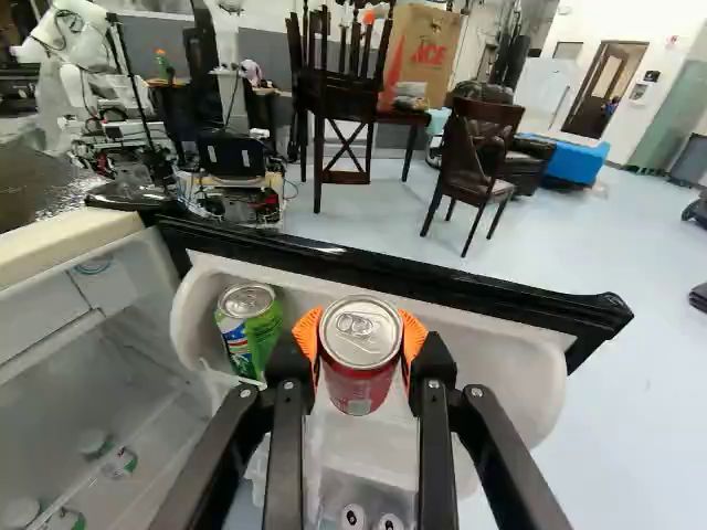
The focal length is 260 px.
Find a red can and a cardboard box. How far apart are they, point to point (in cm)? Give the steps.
Red can: pixel (359, 326), depth ≈ 16.0 cm
Cardboard box: pixel (425, 32), depth ≈ 181.8 cm
Offset across the image ≈ 178.6 cm
Depth offset = 181.8 - 16.0 = 165.8 cm
Distance = sqrt(offset across the image^2 + depth offset^2) = sqrt(178.6^2 + 165.8^2) = 243.7 cm
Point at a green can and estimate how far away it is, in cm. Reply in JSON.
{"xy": [249, 311], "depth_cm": 25.8}
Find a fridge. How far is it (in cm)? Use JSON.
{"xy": [116, 372], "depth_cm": 58.8}
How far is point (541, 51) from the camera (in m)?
5.167
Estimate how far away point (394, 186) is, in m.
2.835
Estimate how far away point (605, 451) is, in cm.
92.2
